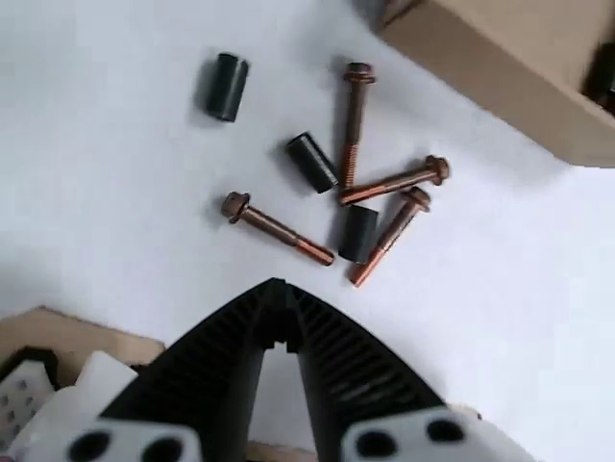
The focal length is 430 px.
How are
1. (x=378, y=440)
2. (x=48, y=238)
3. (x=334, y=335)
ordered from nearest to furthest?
(x=378, y=440) → (x=334, y=335) → (x=48, y=238)

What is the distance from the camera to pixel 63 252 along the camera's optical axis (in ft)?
0.760

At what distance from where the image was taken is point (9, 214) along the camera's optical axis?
0.223 m

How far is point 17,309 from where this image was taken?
22.7cm

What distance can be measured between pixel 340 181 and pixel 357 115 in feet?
0.135

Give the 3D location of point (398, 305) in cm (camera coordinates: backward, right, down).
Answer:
(-29.0, 6.0, 5.0)

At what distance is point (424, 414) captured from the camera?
8.1 centimetres

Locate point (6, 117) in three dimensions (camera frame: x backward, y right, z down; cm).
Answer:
(-22.0, -15.4, -5.7)

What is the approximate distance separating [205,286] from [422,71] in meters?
0.196

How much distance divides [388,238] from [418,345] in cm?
8.1

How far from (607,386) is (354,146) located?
0.977 ft

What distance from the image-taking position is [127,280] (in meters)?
0.241

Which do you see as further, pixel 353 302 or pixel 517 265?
pixel 517 265

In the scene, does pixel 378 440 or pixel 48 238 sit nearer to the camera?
pixel 378 440

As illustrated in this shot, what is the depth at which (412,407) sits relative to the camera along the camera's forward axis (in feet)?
0.275

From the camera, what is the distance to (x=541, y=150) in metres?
0.320

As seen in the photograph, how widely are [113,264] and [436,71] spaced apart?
0.229 m

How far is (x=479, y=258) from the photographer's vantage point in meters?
0.307

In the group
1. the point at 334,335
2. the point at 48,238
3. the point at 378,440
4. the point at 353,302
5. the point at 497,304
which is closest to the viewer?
the point at 378,440

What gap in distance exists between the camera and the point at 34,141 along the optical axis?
0.737 feet

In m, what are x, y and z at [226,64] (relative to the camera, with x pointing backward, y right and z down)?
(-0.239, -0.045, -0.091)

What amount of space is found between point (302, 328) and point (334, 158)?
0.574 feet

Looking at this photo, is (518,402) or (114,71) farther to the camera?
(518,402)
